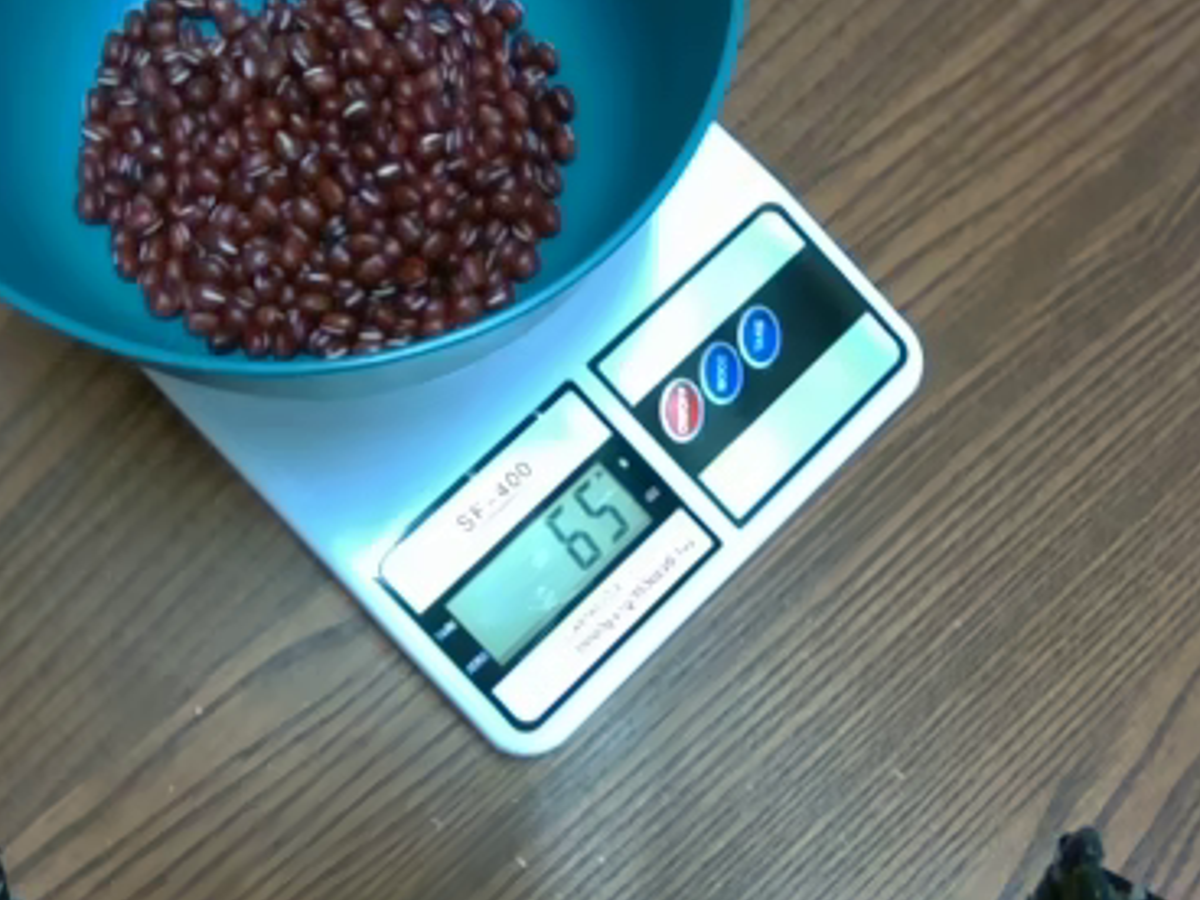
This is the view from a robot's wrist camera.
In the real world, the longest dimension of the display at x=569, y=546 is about 5.2 cm.
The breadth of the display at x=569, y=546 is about 2.0 cm.
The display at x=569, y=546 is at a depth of 25.8 cm.
